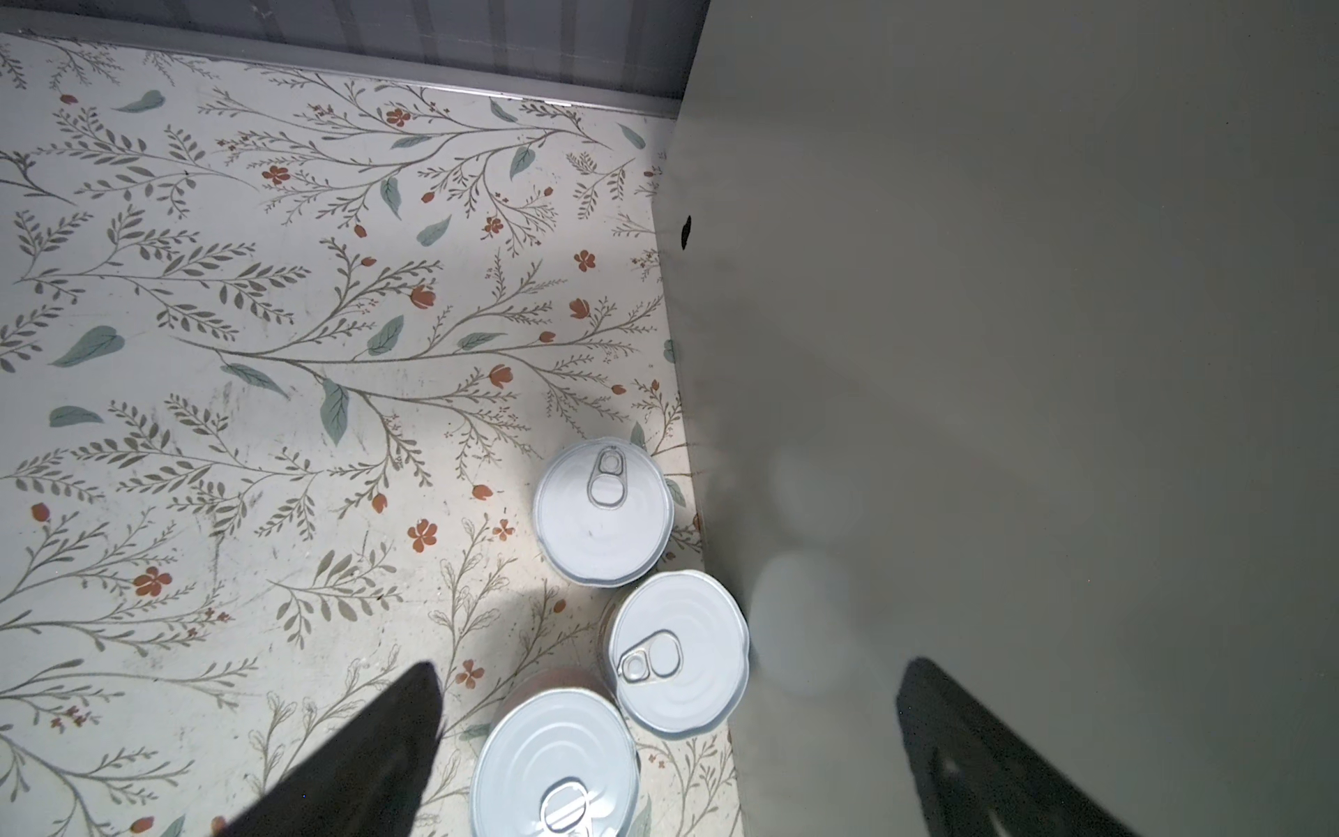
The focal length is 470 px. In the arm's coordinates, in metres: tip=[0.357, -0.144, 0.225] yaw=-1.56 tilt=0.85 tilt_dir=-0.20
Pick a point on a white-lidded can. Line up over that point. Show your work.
White-lidded can: at (602, 495)
Going straight down, the gripper lands at: (586, 638)
Offset right in the image ≈ 0.000 m
Offset up in the image ≈ 0.069 m
Image right, in the arm's axes = (cos(yaw), sin(yaw)) = (cos(-1.56), sin(-1.56)) = (0.011, -1.000)
Image up, in the arm's axes = (-sin(yaw), cos(yaw)) = (1.000, 0.011)
Move = offset right × image right + offset up × image up = 0.000 × (0.011, -1.000) + 0.069 × (1.000, 0.011) = (0.069, 0.001) m
Target = tip + move = (0.357, -0.144) + (0.069, 0.001) = (0.426, -0.143) m
Length of the move = √(0.069² + 0.001²) = 0.069 m
Lined up already (within 0.02 m)? 0.069 ≥ 0.02, so no
